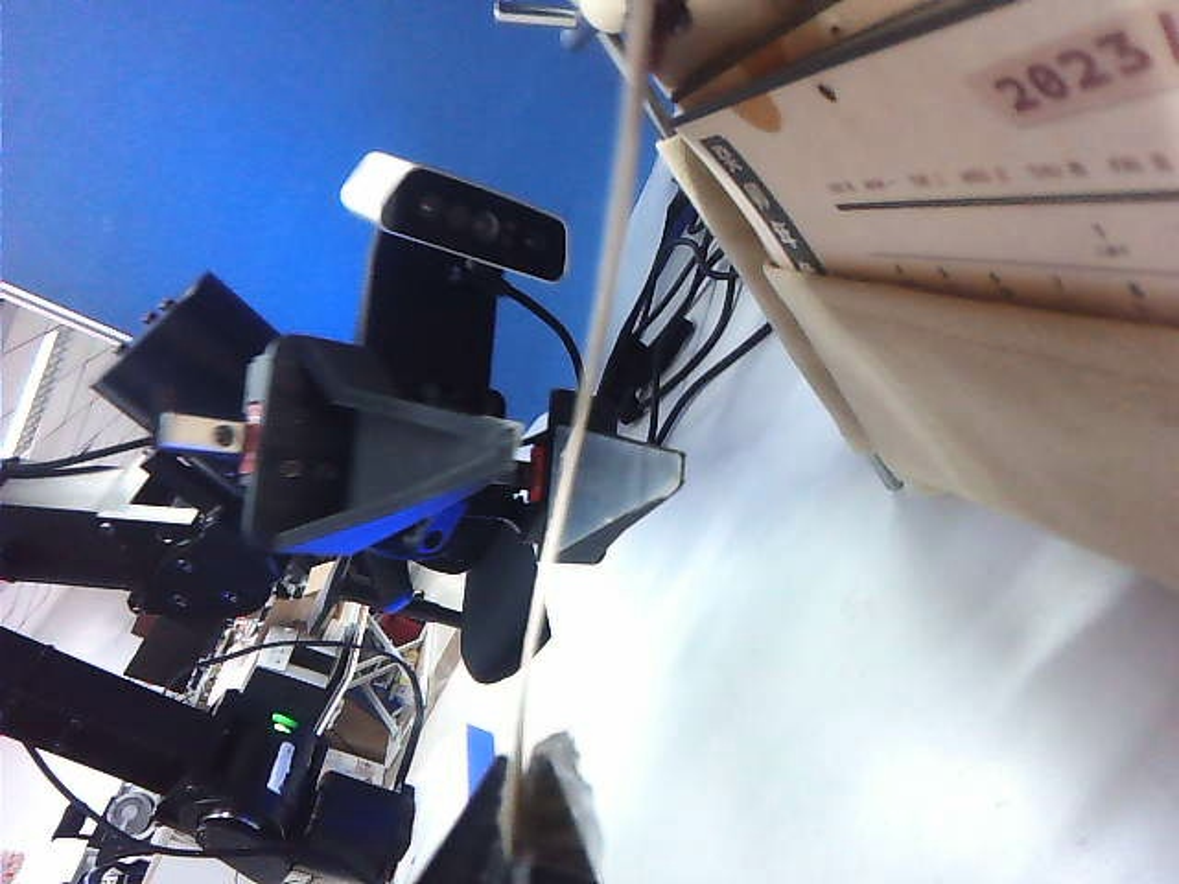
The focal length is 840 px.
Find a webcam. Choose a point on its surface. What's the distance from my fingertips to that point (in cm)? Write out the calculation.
Where the fingertips would meet: pixel (521, 765), depth ≈ 9.6 cm
Webcam: pixel (419, 203), depth ≈ 25.6 cm
Forward = object depth − fingertip depth = 25.6 − 9.6 = 16.0 cm
Right of the fingertips ≈ -4.6 cm
Down from the fingertips ≈ -10.9 cm
Distance = √(forward² + right² + down²) = √(16.0² + (-4.6)² + (-10.9)²) = 19.9 cm
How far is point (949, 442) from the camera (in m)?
0.180
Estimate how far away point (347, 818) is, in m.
0.525
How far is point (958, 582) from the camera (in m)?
0.222
